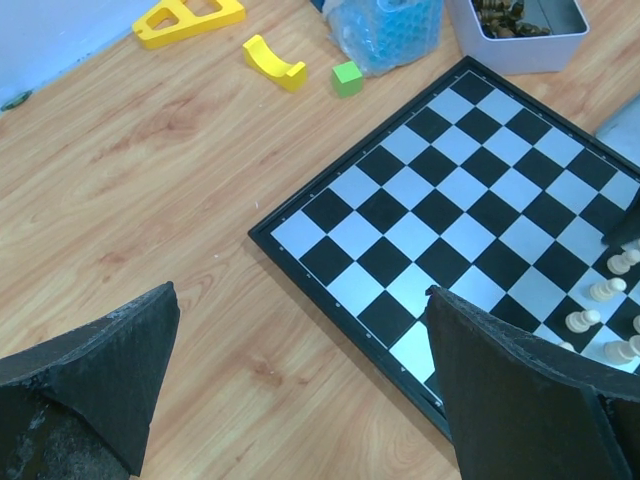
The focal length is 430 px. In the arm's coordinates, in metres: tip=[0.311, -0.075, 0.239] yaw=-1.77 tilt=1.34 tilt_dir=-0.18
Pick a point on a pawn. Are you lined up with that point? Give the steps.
Pawn: at (620, 262)
Going straight down, the gripper lands at: (322, 387)
Offset right in the picture ≈ 0.256 m
Offset up in the picture ≈ 0.099 m
Picture right, in the arm's axes = (cos(yaw), sin(yaw)) = (cos(-1.77), sin(-1.77)) = (-0.198, -0.980)
Picture up, in the arm's axes = (-sin(yaw), cos(yaw)) = (0.980, -0.198)
Move = offset right × picture right + offset up × picture up = 0.256 × (-0.198, -0.980) + 0.099 × (0.980, -0.198) = (0.046, -0.270) m
Goal = tip + move = (0.311, -0.075) + (0.046, -0.270) = (0.357, -0.345) m
Distance to move = √(0.046² + (-0.270)²) = 0.274 m
Lined up (within 0.02 m)? 0.274 ≥ 0.02, so no
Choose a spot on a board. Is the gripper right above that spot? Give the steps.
Board: at (467, 204)
Going straight down, the gripper lands at: (322, 387)
Offset right in the picture ≈ 0.135 m
Offset up in the picture ≈ 0.158 m
Picture right, in the arm's axes = (cos(yaw), sin(yaw)) = (cos(-1.77), sin(-1.77)) = (-0.198, -0.980)
Picture up, in the arm's axes = (-sin(yaw), cos(yaw)) = (0.980, -0.198)
Move = offset right × picture right + offset up × picture up = 0.135 × (-0.198, -0.980) + 0.158 × (0.980, -0.198) = (0.128, -0.164) m
Goal = tip + move = (0.311, -0.075) + (0.128, -0.164) = (0.439, -0.239) m
Distance to move = √(0.128² + (-0.164)²) = 0.208 m
Lined up (within 0.02 m)? 0.208 ≥ 0.02, so no
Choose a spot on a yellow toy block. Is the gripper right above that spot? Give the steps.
Yellow toy block: at (287, 74)
Going straight down, the gripper lands at: (322, 387)
Offset right in the picture ≈ -0.035 m
Offset up in the picture ≈ 0.318 m
Picture right, in the arm's axes = (cos(yaw), sin(yaw)) = (cos(-1.77), sin(-1.77)) = (-0.198, -0.980)
Picture up, in the arm's axes = (-sin(yaw), cos(yaw)) = (0.980, -0.198)
Move = offset right × picture right + offset up × picture up = -0.035 × (-0.198, -0.980) + 0.318 × (0.980, -0.198) = (0.319, -0.029) m
Goal = tip + move = (0.311, -0.075) + (0.319, -0.029) = (0.630, -0.104) m
Distance to move = √(0.319² + (-0.029)²) = 0.320 m
Lined up (within 0.02 m)? 0.320 ≥ 0.02, so no
